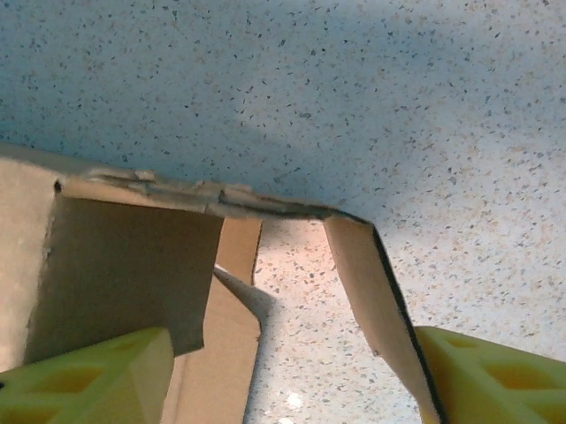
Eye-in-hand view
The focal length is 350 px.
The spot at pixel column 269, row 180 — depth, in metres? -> About 0.222 metres.
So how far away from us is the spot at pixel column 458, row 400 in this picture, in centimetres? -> 6.8 centimetres.
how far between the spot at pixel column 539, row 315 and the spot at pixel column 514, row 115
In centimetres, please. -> approx 13.0 centimetres
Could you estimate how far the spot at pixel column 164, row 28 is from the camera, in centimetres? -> The camera is 21.6 centimetres from the spot at pixel column 164, row 28.
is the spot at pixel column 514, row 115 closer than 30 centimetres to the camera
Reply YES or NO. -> YES
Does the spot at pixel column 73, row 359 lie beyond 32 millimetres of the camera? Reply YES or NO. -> YES
